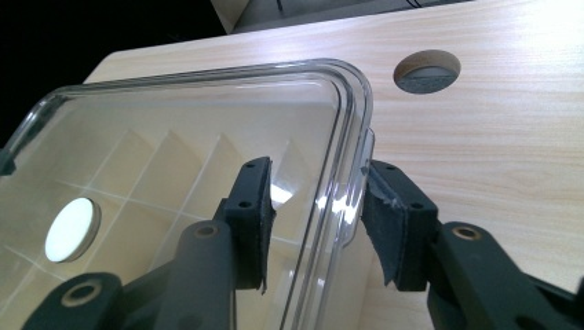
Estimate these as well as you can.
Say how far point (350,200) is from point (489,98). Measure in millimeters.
170
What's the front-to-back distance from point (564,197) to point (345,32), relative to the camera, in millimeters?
145
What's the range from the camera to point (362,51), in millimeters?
280
